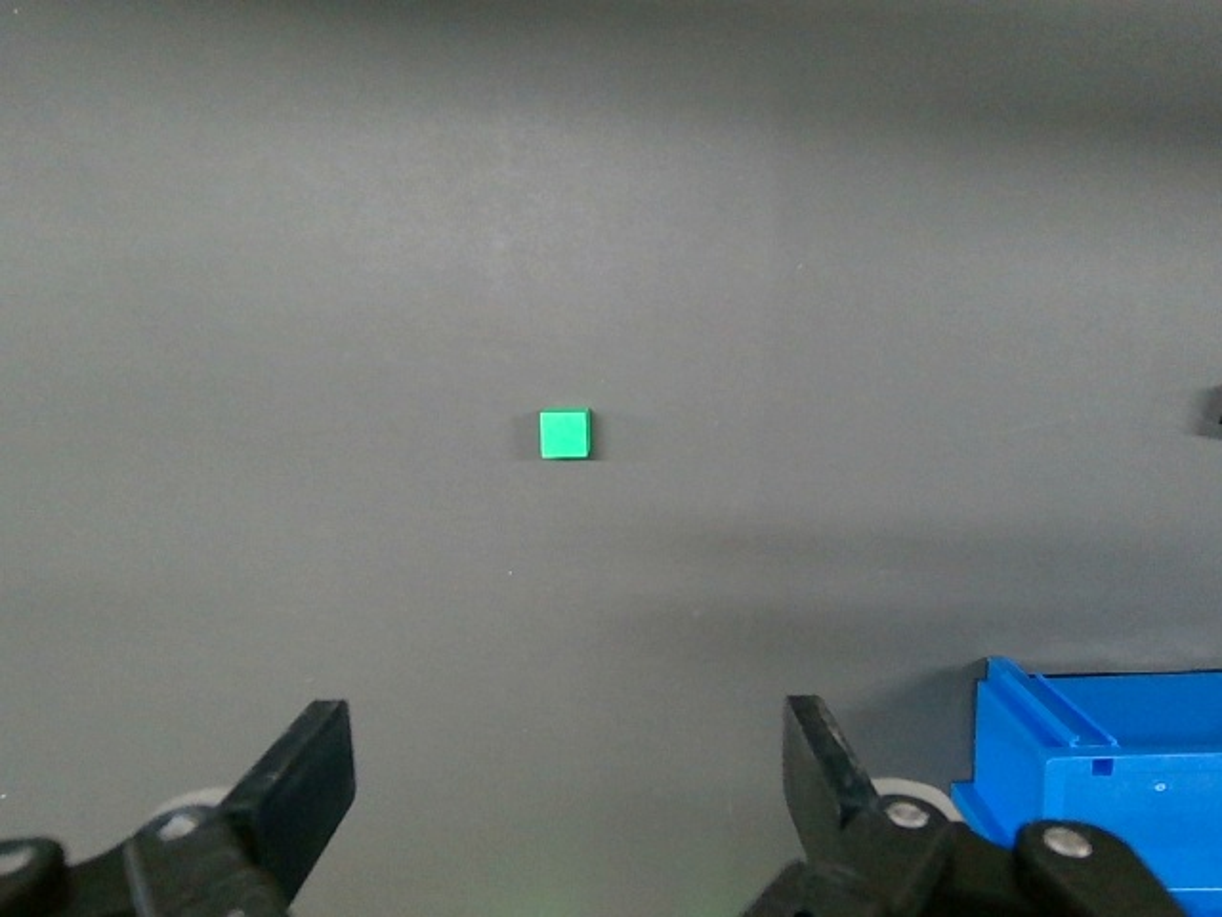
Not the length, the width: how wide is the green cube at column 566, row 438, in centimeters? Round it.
Approx. 4 centimeters.
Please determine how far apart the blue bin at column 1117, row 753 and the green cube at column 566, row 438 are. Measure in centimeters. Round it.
Approx. 43 centimeters.
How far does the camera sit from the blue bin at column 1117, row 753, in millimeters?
Approx. 477 millimeters.
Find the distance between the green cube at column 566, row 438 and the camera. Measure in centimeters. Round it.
Approx. 57 centimeters.
